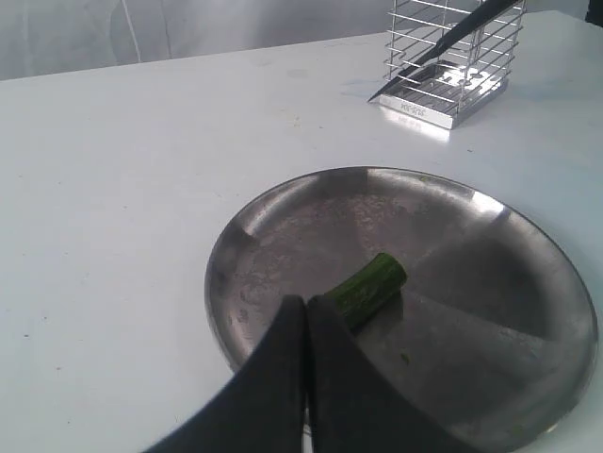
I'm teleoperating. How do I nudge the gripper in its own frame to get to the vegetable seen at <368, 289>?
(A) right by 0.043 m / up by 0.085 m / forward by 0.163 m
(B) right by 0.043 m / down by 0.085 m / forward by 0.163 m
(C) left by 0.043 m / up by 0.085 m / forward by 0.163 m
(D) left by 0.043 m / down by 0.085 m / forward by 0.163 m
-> B
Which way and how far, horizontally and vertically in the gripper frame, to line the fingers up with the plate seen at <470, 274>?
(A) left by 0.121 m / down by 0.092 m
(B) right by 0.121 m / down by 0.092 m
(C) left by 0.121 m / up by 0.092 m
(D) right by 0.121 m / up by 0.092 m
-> B
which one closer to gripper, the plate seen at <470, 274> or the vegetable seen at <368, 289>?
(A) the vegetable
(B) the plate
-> A
